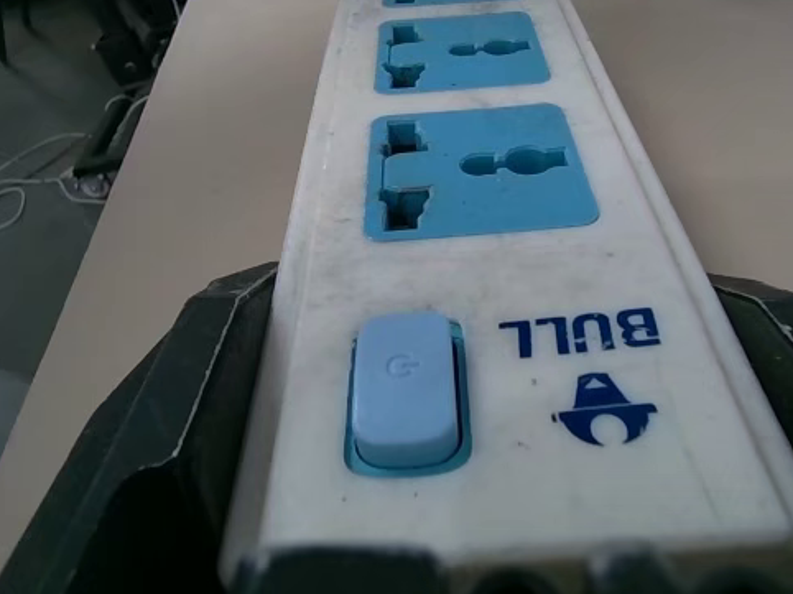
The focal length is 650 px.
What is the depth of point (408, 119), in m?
0.109
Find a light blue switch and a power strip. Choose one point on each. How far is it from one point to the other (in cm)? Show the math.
Light blue switch: at (403, 374), depth ≈ 6.6 cm
Power strip: at (507, 369), depth ≈ 6.9 cm
Difference across the image ≈ 1.1 cm
Depth difference = 6.9 − 6.6 = 0.3 cm
Total distance = √(difference across the image² + depth difference²) = √(1.1² + 0.3²) = 1.1 cm
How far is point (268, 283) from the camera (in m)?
0.084
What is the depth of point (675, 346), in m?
0.070
